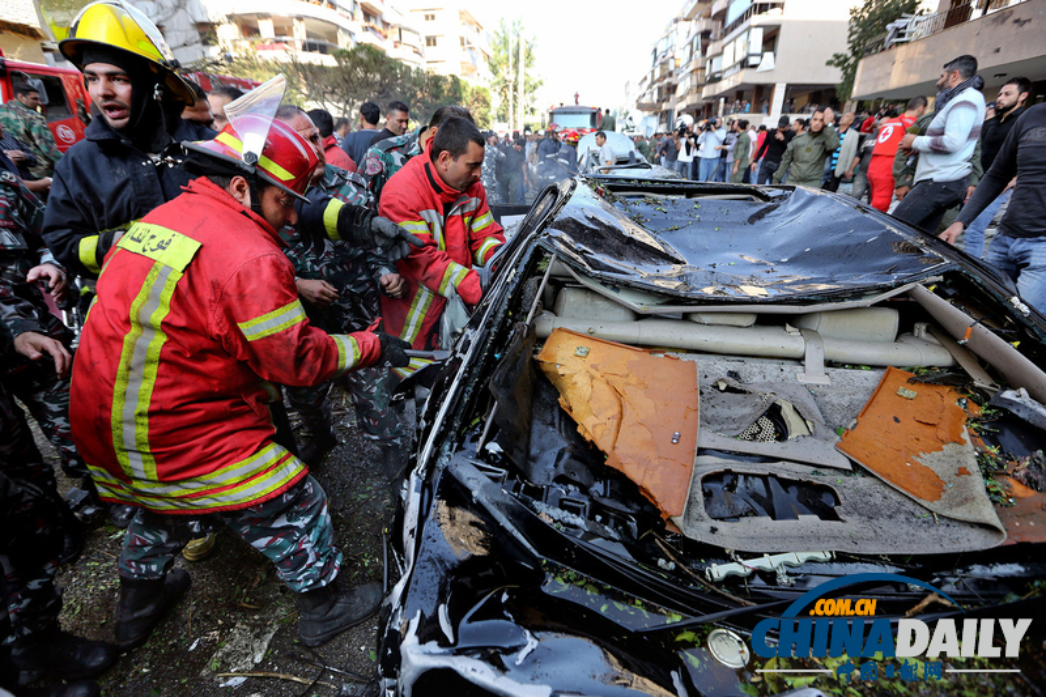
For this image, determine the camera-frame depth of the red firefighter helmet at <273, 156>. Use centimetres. 133.7
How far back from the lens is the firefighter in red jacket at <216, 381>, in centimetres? 129.5
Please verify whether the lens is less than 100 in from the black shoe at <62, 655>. yes
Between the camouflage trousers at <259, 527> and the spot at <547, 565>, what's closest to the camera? spot at <547, 565>
